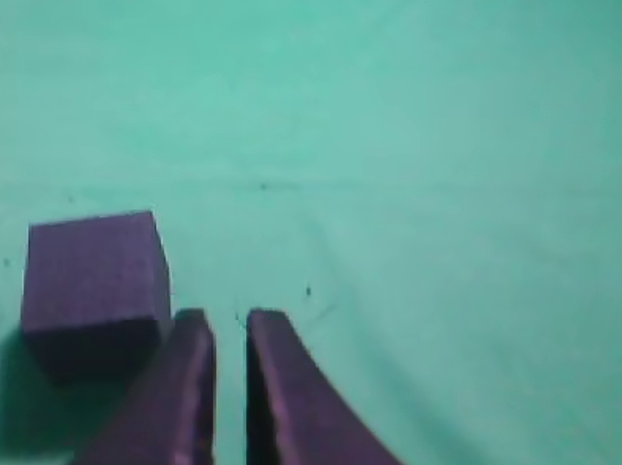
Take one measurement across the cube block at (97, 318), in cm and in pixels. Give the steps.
True size ~ 7.1 cm
Endpoints: (85, 217), (105, 378)
Size in pixels = sqrt((105 - 85)**2 + (378 - 217)**2) = 162 px
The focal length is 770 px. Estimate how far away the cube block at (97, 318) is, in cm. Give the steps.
Distance from the camera = focal length * true size / size in pixels = 770 * 7.1 / 162 = 33.7 cm
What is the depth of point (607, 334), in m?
0.343
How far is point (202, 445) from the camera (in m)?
0.095
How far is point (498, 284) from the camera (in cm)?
36.5
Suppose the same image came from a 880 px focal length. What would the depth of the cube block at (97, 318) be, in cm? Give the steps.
Distance from the camera = focal length * true size / size in pixels = 880 * 7.1 / 162 = 38.6 cm
